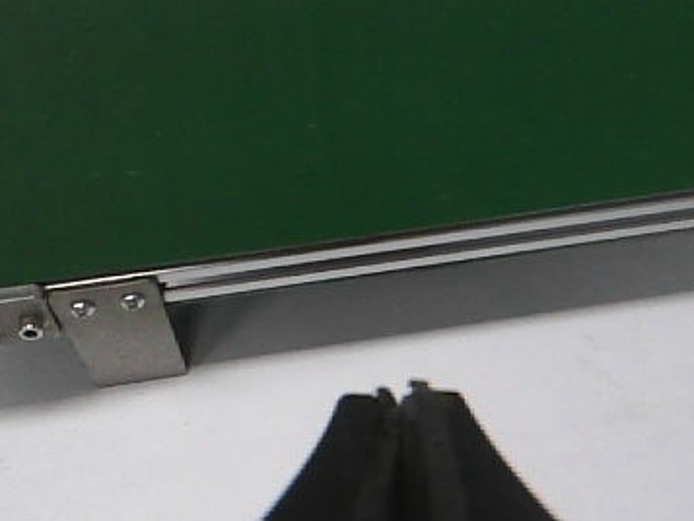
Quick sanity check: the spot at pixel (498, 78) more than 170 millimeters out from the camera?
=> yes
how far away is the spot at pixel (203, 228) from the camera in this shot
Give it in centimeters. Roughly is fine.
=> The camera is 31 centimeters from the spot at pixel (203, 228).
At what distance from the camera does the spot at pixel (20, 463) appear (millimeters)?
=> Roughly 348 millimeters from the viewpoint.
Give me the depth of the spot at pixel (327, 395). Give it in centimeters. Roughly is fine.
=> I'd say 36 centimeters.
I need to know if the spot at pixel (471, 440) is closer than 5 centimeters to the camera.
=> no
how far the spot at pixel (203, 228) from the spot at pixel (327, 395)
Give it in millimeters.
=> They're about 86 millimeters apart.
